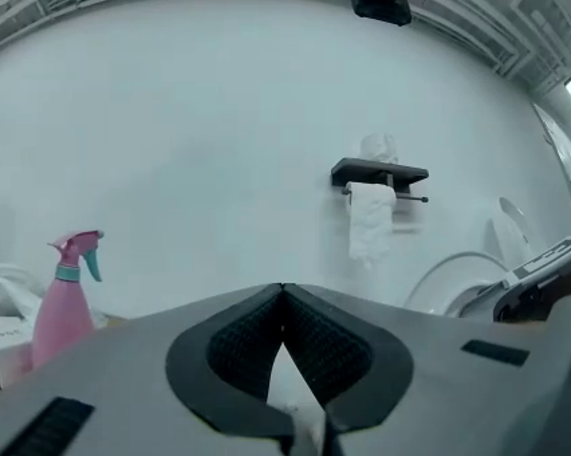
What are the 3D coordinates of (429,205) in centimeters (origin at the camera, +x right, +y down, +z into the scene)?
(50.6, -6.0, 62.9)

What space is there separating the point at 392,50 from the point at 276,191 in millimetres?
1207

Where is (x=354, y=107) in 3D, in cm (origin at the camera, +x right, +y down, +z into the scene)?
(27.4, -45.4, 67.2)

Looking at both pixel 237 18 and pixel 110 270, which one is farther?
pixel 237 18

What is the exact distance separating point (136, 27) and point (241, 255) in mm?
1378

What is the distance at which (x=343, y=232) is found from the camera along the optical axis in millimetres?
558

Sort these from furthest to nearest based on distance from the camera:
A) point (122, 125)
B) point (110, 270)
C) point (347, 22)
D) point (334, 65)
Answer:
point (347, 22) > point (334, 65) > point (122, 125) > point (110, 270)

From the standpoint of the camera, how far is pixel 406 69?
0.82 m

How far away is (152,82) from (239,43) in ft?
1.44

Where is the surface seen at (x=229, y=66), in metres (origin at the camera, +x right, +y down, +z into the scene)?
(-0.224, -0.636, 0.629)

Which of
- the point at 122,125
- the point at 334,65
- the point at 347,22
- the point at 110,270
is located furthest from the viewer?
the point at 347,22

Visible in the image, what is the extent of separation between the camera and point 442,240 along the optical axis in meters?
0.61

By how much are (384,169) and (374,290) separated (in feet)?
1.09

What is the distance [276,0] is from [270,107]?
1117 millimetres

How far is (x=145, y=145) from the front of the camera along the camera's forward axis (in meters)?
0.51

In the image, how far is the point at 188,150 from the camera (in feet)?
1.75

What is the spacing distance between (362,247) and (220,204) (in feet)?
1.20

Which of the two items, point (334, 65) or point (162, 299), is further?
point (334, 65)

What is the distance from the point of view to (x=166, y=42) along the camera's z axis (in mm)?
618

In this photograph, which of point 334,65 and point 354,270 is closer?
point 354,270

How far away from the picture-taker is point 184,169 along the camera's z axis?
0.52 m

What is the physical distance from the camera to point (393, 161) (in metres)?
0.52

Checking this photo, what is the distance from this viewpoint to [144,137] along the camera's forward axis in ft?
1.69
